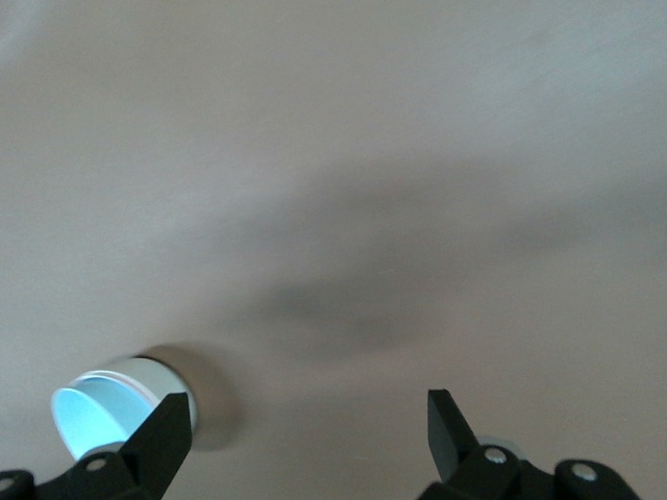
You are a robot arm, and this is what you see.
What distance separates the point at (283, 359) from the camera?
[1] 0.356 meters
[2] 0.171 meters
1
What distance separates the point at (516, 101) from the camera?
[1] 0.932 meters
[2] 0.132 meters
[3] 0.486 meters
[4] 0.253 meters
4
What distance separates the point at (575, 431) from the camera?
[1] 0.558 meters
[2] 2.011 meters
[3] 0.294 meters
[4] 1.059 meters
3
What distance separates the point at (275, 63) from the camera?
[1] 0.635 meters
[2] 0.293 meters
2
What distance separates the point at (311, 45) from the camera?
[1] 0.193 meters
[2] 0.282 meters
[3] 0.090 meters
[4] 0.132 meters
2
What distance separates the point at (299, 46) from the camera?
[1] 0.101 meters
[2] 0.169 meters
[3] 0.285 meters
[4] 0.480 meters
3
